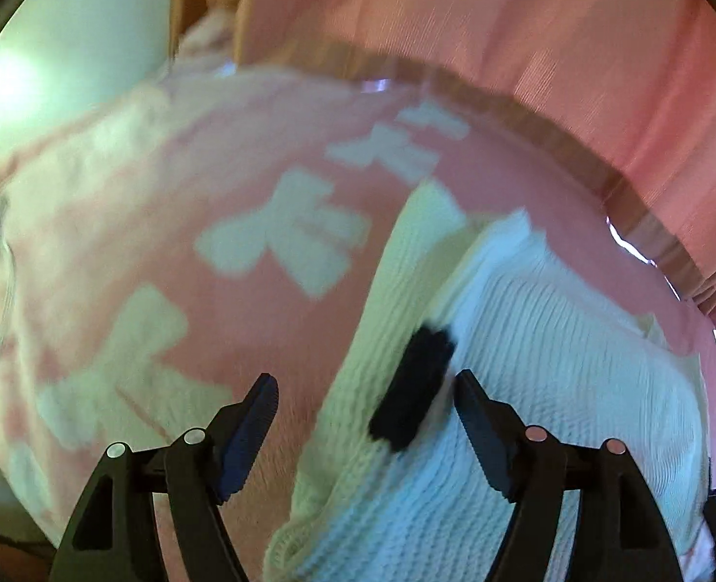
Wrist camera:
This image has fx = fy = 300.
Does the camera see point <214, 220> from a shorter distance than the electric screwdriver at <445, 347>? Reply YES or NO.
Electric screwdriver not visible

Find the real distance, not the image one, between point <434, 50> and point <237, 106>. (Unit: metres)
0.275

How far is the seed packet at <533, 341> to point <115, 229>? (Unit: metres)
Not found

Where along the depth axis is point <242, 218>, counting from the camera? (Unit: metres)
0.198

